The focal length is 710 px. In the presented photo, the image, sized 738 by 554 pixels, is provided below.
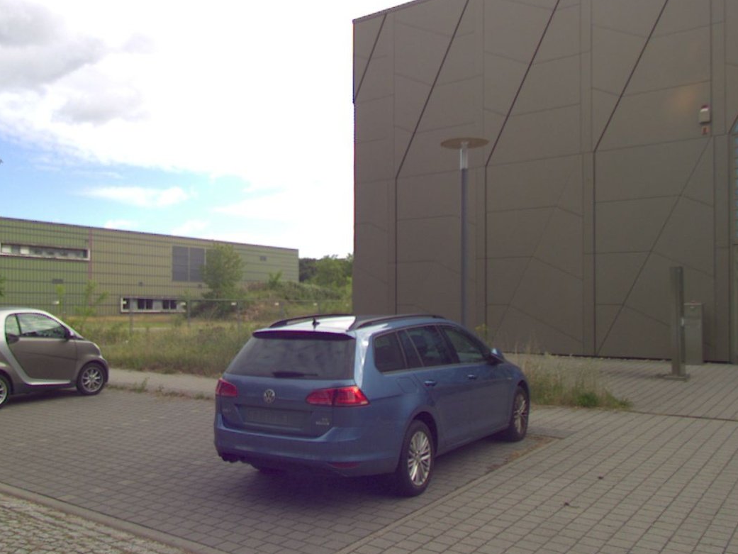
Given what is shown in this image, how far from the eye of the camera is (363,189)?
71.6 ft

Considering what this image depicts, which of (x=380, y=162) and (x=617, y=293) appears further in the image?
(x=380, y=162)

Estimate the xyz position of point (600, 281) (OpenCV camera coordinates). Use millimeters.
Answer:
(5469, 116, 18126)

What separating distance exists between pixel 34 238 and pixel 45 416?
218ft

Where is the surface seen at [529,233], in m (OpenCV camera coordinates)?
(4.02, -1.09, 19.08)

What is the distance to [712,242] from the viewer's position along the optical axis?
16917 millimetres

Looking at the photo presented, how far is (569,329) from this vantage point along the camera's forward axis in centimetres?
1844

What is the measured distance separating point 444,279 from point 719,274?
6437 millimetres

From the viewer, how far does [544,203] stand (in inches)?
747

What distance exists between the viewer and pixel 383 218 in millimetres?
21321

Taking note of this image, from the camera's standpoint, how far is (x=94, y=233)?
75.4 metres

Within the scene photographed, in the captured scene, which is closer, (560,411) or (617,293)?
(560,411)

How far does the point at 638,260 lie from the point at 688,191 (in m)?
1.79

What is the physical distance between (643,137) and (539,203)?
2.74m

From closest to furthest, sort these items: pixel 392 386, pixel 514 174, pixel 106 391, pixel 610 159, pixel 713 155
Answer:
pixel 392 386
pixel 106 391
pixel 713 155
pixel 610 159
pixel 514 174

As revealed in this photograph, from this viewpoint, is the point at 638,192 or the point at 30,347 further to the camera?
the point at 638,192

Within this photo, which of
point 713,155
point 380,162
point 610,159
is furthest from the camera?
point 380,162

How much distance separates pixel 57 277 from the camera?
7123 centimetres

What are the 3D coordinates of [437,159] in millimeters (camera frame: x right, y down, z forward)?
(1830, -3195, 20570)

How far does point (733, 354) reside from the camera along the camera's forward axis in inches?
657

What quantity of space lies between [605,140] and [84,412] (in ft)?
45.1

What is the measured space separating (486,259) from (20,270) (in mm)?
61336

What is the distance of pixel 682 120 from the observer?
17394 mm
